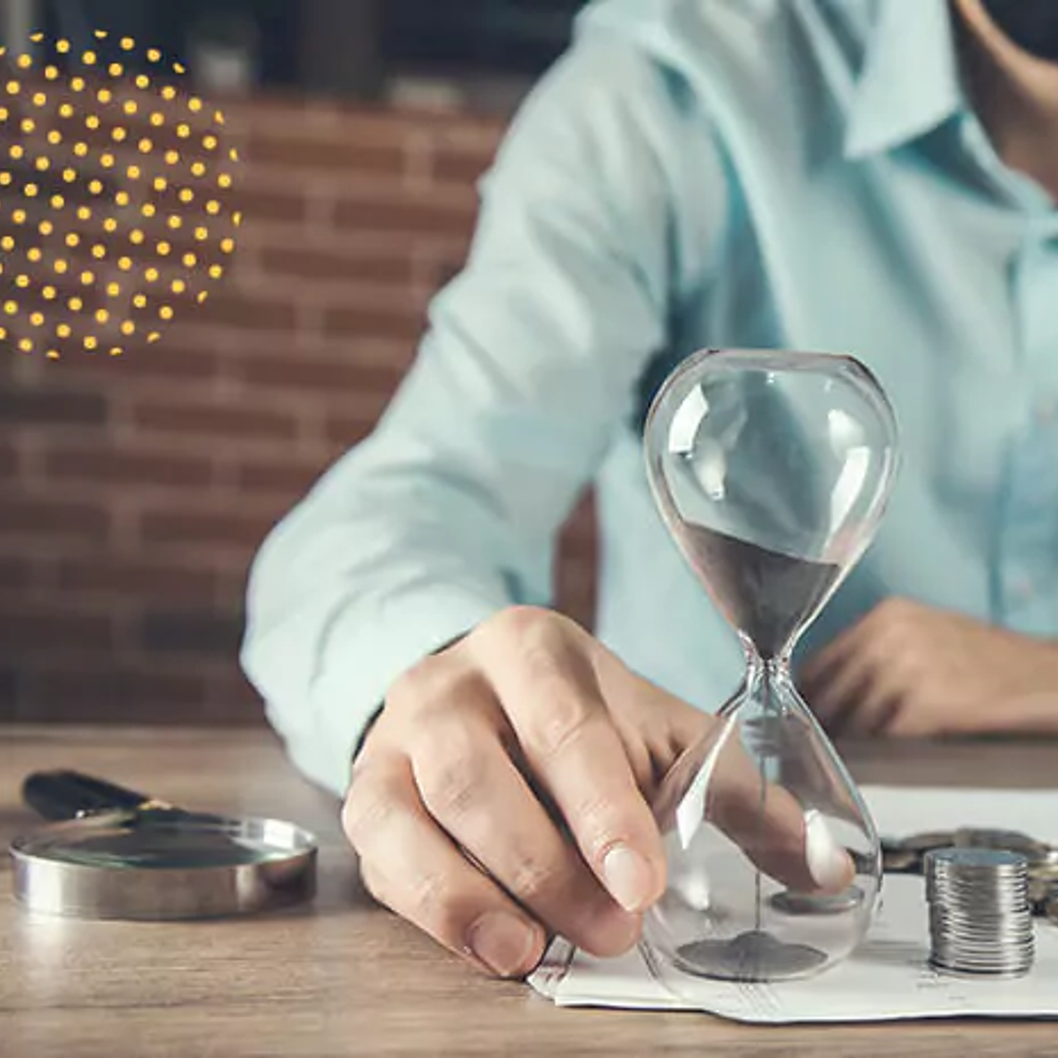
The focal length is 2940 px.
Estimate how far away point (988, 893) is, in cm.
58.7
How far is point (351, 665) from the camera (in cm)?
78.5
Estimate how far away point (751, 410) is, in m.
0.569
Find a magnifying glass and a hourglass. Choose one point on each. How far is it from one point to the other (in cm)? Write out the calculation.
Magnifying glass: pixel (151, 856), depth ≈ 64.7 cm
Hourglass: pixel (770, 579), depth ≈ 57.2 cm
Gap across the image ≈ 15.3 cm
Depth gap = 64.7 − 57.2 = 7.5 cm
Straight-line distance = √(gap across the image² + depth gap²) = √(15.3² + 7.5²) = 17.0 cm
